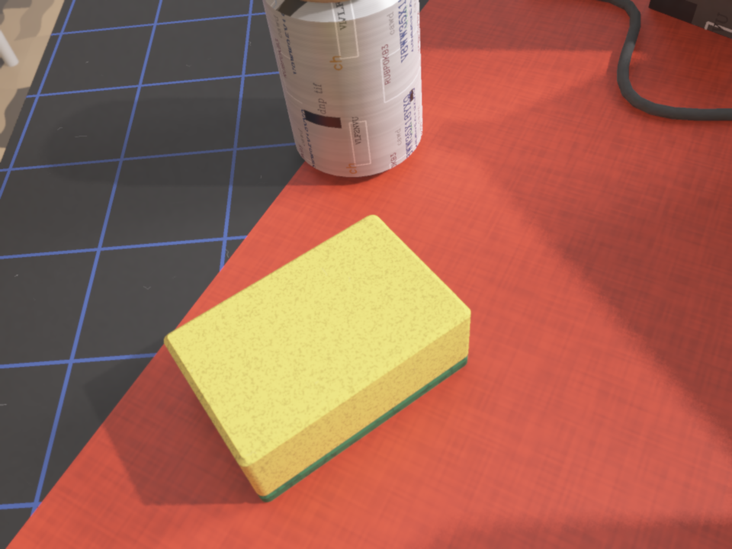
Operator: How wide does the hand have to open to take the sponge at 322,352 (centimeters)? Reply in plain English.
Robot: Just about 9.2 centimeters.
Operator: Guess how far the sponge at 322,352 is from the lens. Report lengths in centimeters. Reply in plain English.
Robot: About 23.5 centimeters from the camera.
